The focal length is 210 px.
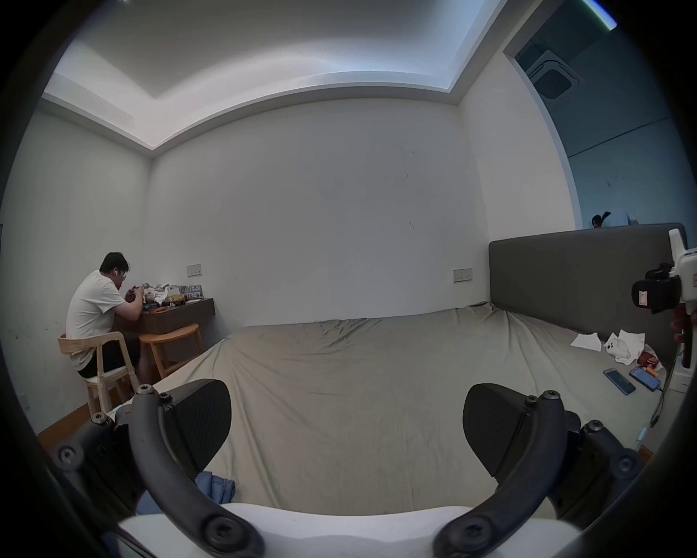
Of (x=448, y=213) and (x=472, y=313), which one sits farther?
(x=448, y=213)

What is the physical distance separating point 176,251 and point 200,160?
0.875 m

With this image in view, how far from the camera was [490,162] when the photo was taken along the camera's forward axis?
3.903 ft

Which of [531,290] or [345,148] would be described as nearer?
[531,290]

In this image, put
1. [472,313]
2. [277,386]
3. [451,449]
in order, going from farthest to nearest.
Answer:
[472,313]
[277,386]
[451,449]

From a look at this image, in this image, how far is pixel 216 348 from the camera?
1.021 metres

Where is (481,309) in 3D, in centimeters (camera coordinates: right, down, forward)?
(98.2, 21.9, 132.5)

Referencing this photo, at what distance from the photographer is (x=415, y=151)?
1.385 meters

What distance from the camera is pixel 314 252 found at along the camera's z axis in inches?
56.90

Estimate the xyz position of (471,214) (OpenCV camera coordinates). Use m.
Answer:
(0.976, -0.521, 1.416)

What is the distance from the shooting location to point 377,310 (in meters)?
1.472

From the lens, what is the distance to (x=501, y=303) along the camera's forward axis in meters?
1.268

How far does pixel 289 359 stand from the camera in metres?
0.893

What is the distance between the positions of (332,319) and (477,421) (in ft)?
4.721

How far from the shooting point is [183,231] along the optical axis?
1430mm

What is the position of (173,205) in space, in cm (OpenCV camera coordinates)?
(-166.6, -71.2, 141.0)

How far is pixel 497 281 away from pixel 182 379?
199.6 cm

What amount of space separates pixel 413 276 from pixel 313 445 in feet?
4.182

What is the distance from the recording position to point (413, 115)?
1360mm

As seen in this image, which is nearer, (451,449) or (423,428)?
(451,449)

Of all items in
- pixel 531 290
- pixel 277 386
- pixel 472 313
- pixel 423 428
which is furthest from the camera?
pixel 472 313

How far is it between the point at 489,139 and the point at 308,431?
79.38 inches

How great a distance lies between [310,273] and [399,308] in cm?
69.0
